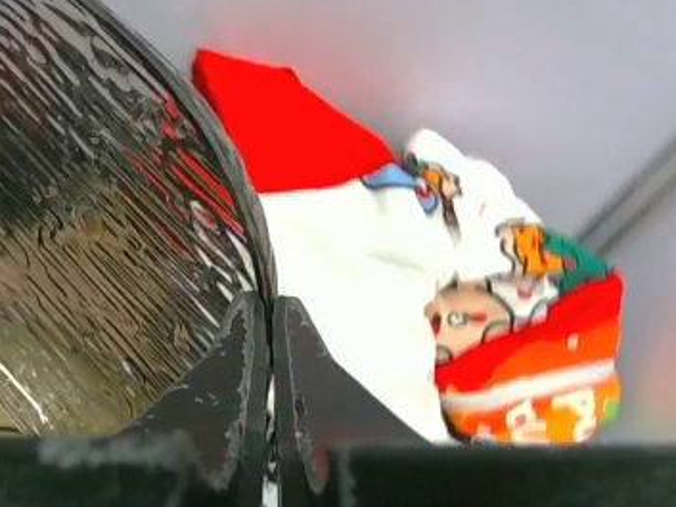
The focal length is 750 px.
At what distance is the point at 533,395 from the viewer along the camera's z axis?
54.4cm

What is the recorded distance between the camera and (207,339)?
0.617 feet

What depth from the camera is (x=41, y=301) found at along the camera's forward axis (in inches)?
8.43

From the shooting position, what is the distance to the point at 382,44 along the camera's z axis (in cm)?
61.0

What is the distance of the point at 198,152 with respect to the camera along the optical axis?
0.172 meters

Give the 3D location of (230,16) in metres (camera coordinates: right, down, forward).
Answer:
(-0.087, -0.192, 0.591)

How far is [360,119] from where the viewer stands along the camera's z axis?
0.662 m

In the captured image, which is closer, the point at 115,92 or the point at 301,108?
the point at 115,92

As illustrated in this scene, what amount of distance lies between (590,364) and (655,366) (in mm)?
97

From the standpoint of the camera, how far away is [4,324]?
22.1 centimetres

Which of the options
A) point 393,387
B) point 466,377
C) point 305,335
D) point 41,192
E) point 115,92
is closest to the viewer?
point 305,335

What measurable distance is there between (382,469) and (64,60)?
17.3cm

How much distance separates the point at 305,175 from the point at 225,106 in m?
0.080

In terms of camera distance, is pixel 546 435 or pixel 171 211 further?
pixel 546 435

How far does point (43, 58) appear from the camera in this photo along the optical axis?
18.3cm

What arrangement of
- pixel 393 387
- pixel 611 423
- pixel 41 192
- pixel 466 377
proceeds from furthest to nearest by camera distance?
1. pixel 611 423
2. pixel 466 377
3. pixel 393 387
4. pixel 41 192

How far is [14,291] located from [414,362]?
0.317m

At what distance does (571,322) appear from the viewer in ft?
1.828

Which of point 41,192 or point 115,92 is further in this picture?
point 41,192

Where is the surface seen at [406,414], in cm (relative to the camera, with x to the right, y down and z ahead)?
(4.3, 10.1, 48.4)

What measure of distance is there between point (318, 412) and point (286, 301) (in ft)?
0.167

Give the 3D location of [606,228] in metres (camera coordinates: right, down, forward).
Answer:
(0.252, -0.024, 0.729)

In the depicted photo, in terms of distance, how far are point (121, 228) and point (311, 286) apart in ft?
0.979
